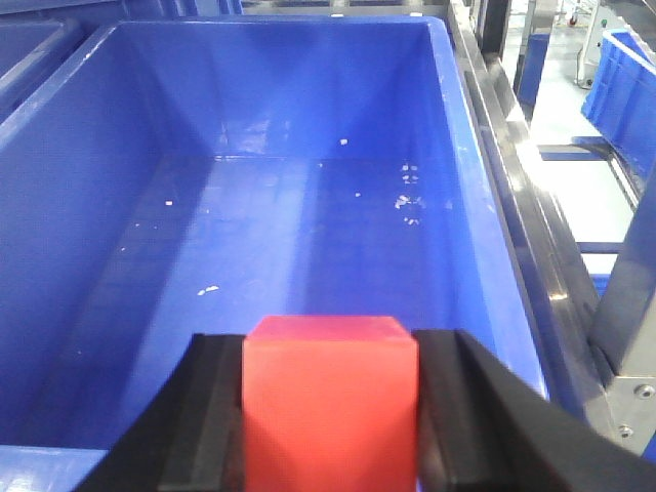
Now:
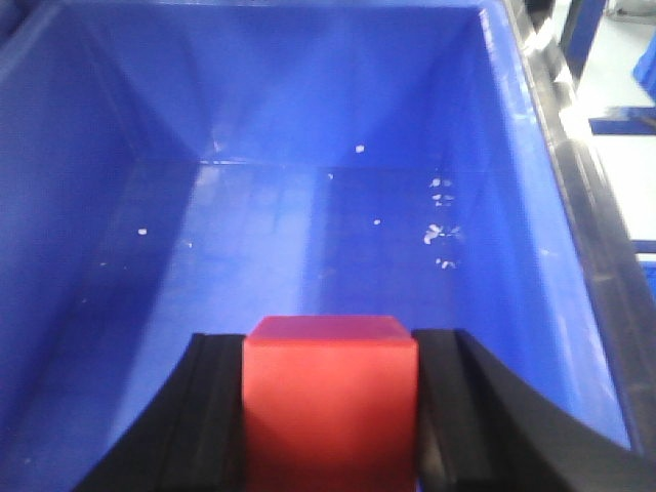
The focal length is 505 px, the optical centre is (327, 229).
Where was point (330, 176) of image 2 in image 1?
[320, 166]
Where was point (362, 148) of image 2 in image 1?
[345, 141]
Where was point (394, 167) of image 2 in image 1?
[371, 158]
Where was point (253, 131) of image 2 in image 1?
[258, 128]
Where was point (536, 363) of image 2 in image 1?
[458, 224]
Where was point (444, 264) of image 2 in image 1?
[410, 222]
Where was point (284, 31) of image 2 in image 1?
[284, 44]
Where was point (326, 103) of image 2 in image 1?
[316, 102]
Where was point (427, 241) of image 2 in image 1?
[398, 206]
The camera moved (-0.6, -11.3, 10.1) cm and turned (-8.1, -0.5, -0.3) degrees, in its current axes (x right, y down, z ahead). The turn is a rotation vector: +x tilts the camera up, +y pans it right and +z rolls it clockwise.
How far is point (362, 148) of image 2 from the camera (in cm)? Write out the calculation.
Same point in image 1: (345, 141)
Lens distortion: small
With the camera's turn undone = (345, 141) rotated by (8.1, 0.5, 0.3) degrees = (351, 65)
Disparity in y = 65 - 148 = -83 px
Pixels from centre = 65 - 229 = -164 px
Depth = (focal length * move down - pixels from centre * move ahead) / disparity = (505 * (-11.3) - (-164) * 10.1) / (-83) = (-5706.5 - (-1656.4)) / (-83) = -4050.1 / (-83) = 48.8 cm
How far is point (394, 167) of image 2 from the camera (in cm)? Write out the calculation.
Same point in image 1: (371, 158)
Lens distortion: small
With the camera's turn undone = (371, 158) rotated by (8.1, 0.5, 0.3) degrees = (377, 83)
Disparity in y = 83 - 167 = -84 px
Pixels from centre = 83 - 229 = -146 px
Depth = (focal length * move down - pixels from centre * move ahead) / disparity = (505 * (-11.3) - (-146) * 10.1) / (-84) = (-5706.5 - (-1474.6)) / (-84) = -4231.9 / (-84) = 50.4 cm
